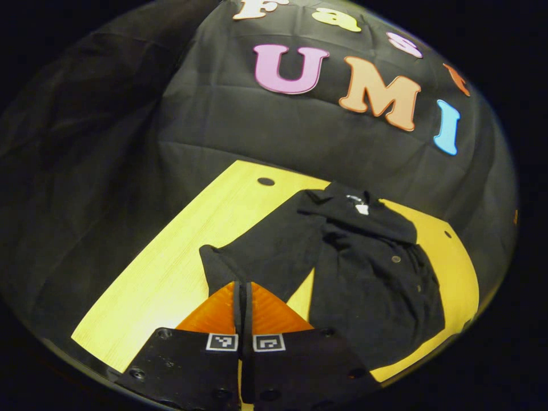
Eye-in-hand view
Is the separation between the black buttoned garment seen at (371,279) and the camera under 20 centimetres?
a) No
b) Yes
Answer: a)
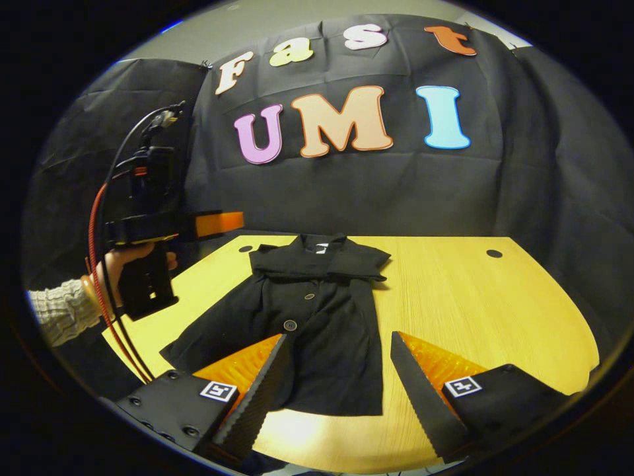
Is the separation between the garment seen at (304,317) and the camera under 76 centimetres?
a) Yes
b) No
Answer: a)
